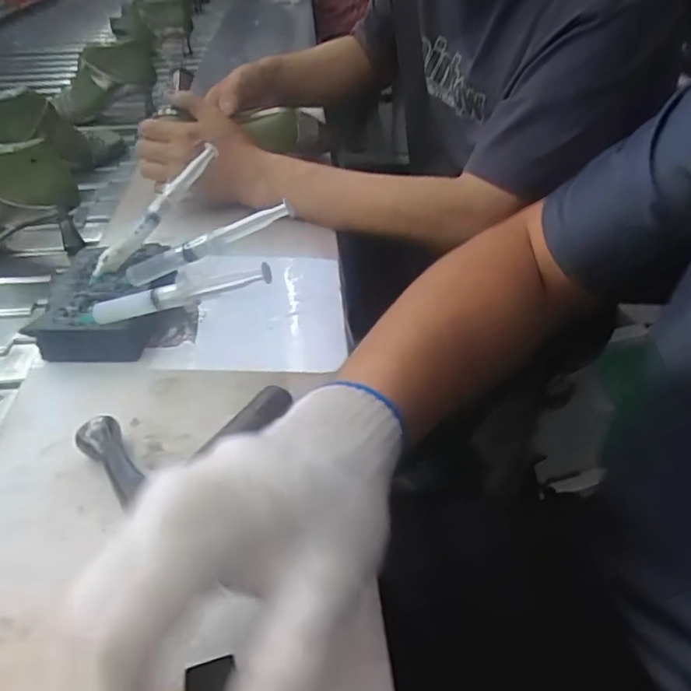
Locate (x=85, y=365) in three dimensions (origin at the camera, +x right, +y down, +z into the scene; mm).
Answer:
(-203, 16, 466)

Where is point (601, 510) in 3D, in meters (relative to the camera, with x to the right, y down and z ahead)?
(0.215, 0.139, 0.502)

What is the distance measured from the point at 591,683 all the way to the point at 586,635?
0.03 metres

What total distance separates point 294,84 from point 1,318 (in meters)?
0.49

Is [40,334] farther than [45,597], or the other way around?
[40,334]

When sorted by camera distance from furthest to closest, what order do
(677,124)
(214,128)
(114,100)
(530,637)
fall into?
(114,100)
(214,128)
(530,637)
(677,124)

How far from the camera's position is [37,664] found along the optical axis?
290mm

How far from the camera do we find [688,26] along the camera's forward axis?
0.58 m

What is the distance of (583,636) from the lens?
48.2 cm

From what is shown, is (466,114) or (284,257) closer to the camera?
(284,257)

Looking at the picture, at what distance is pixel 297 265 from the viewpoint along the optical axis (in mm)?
572

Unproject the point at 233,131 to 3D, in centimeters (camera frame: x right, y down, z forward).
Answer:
(-12.0, -22.9, 63.5)

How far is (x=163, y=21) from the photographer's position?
1524 mm

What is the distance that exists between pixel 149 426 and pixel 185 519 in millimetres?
222

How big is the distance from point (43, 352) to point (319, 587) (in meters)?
0.35

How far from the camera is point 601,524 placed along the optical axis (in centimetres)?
50.2

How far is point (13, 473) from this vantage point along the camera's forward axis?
38.4cm

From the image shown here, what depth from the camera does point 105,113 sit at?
115.8 cm

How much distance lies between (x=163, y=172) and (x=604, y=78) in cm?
44.8

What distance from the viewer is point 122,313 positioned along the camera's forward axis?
1.504ft

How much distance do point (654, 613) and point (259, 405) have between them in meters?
0.27

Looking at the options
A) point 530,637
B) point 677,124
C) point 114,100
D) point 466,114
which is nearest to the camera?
point 677,124

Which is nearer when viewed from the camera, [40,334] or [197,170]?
[40,334]
